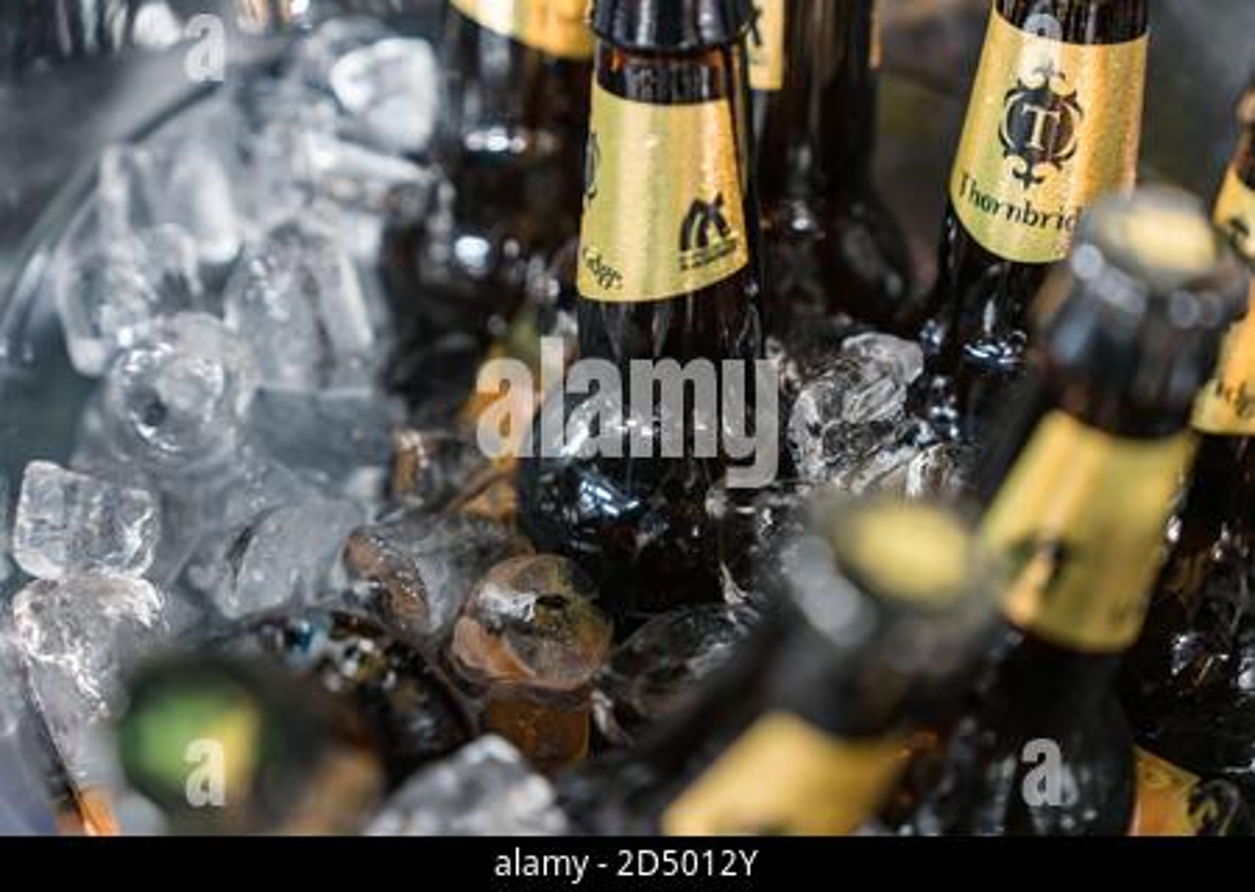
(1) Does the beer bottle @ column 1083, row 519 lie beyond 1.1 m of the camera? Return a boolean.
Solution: False
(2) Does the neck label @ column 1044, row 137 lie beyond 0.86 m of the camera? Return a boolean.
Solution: False
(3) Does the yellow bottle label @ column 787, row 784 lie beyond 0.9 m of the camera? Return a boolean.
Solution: False
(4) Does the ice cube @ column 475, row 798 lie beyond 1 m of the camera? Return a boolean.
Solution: False
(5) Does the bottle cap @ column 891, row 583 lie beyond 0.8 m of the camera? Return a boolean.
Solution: False
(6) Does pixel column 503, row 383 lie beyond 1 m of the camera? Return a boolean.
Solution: False
